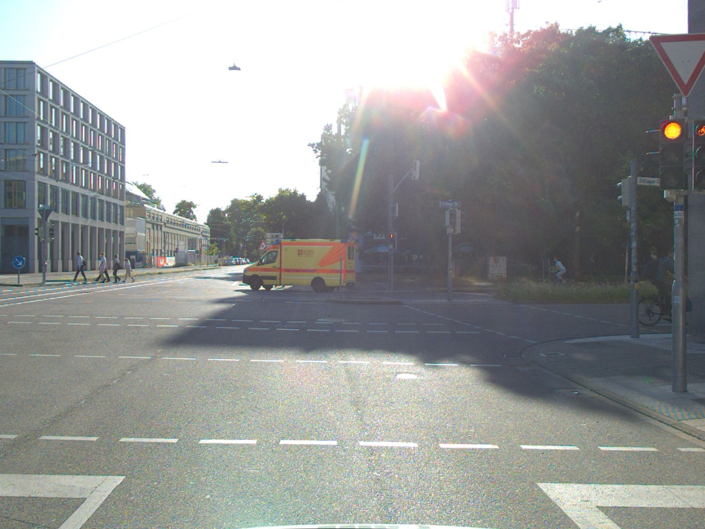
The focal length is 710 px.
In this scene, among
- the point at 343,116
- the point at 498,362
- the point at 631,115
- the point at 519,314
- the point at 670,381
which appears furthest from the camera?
the point at 343,116

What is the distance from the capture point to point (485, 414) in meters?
7.62

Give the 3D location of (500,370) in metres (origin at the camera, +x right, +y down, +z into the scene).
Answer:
(2.27, 1.54, 10.95)

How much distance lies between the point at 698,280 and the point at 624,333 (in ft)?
6.76

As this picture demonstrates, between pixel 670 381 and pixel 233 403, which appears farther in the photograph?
pixel 670 381

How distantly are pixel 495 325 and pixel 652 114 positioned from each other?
30859 millimetres

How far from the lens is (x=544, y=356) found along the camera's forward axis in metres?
12.3

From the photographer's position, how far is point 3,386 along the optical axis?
840 cm

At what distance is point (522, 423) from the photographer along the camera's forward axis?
723 centimetres

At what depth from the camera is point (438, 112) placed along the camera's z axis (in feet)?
151

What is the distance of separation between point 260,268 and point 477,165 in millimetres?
14500

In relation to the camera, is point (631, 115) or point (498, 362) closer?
point (498, 362)

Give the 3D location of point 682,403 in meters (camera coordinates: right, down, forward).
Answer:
(3.75, 1.50, 8.18)

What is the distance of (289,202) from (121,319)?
190ft

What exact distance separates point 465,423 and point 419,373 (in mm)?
3233

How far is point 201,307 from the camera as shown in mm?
22056

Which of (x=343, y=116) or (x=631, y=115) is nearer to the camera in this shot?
(x=631, y=115)

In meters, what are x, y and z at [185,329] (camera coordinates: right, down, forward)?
(-3.69, 1.36, 15.62)

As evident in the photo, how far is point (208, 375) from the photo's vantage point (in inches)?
379

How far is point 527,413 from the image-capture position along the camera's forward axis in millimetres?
7694

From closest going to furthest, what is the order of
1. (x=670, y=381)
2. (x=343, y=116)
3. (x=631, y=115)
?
(x=670, y=381), (x=631, y=115), (x=343, y=116)

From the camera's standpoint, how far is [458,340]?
14690mm

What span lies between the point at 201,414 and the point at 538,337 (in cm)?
979
